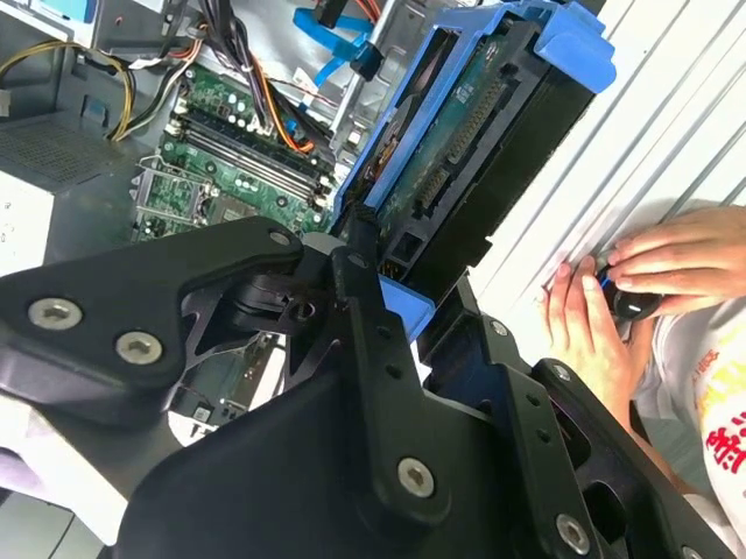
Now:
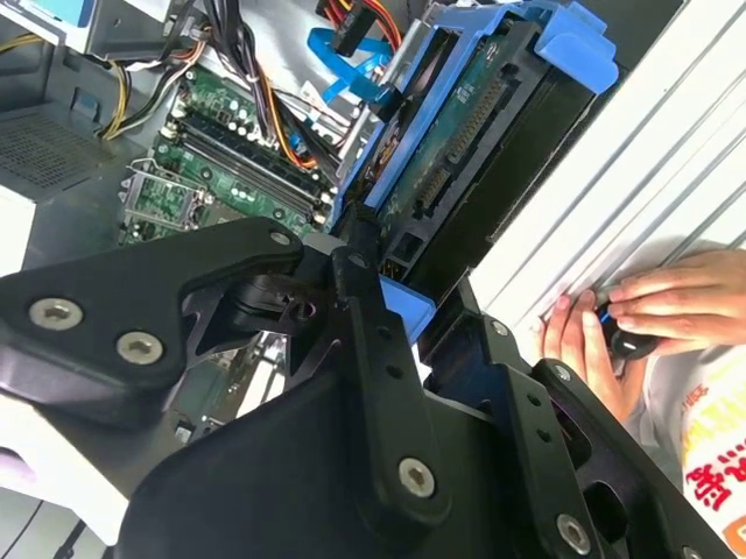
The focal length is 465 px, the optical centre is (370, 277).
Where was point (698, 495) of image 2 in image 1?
[717, 459]
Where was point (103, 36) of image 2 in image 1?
[107, 33]
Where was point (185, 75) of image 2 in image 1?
[185, 73]
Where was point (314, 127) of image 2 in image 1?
[308, 113]
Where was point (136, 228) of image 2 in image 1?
[148, 225]
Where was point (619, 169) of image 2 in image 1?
[606, 135]
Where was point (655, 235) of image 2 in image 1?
[647, 198]
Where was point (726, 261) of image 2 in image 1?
[720, 217]
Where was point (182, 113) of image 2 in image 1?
[184, 109]
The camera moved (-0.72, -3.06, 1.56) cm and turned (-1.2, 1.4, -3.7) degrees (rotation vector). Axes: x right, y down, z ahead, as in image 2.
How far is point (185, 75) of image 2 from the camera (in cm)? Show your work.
Match in image 1: (185, 73)
Lens distortion: small
With the camera's turn undone = (185, 73) rotated by (1.2, -1.4, 3.7) degrees = (184, 47)
Parallax in y = 47 - 75 = -28 px
Pixels from centre = 47 - 277 = -230 px
Depth = (focal length * move down - pixels from centre * move ahead) / parallax = (465 * (-3.06) - (-230) * 1.56) / (-28) = (-1422.9 - (-358.8)) / (-28) = -1064.1 / (-28) = 38.0 cm
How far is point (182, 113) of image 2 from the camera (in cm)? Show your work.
Match in image 1: (184, 109)
Lens distortion: small
With the camera's turn undone = (184, 109) rotated by (1.2, -1.4, 3.7) degrees = (181, 84)
Parallax in y = 84 - 113 = -29 px
Pixels from centre = 84 - 277 = -193 px
Depth = (focal length * move down - pixels from centre * move ahead) / parallax = (465 * (-3.06) - (-193) * 1.56) / (-29) = (-1422.9 - (-301.08)) / (-29) = -1121.82 / (-29) = 38.7 cm
